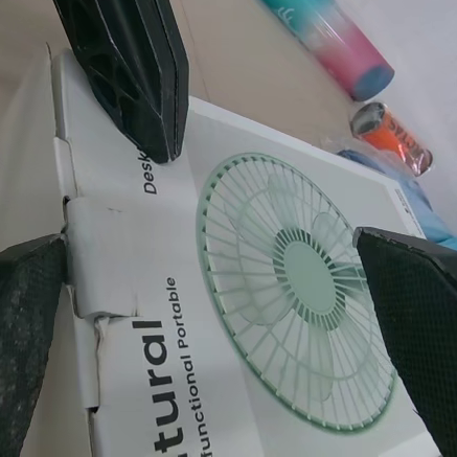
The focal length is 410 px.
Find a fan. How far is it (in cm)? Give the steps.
Location: (286, 278)
Edges: (248, 154), (330, 428)
Size in the image = √((330 - 248)² + (428 - 154)²) = 286 px
Physical size ≈ 9.8 cm
Distance from the camera = focal length × physical size / size in the image = 410 × 9.8 / 286 = 14.0 cm
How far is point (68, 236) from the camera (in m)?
0.100
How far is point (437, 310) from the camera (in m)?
0.070
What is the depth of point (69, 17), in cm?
11.3
